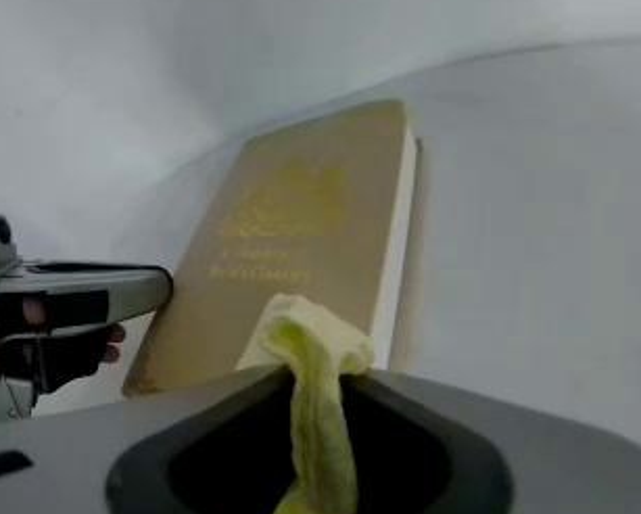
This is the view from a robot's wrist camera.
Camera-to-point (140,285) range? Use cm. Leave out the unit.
18

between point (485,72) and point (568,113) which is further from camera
point (485,72)

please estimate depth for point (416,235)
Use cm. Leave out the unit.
19

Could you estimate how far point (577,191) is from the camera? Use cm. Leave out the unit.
15

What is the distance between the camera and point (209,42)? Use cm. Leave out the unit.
27

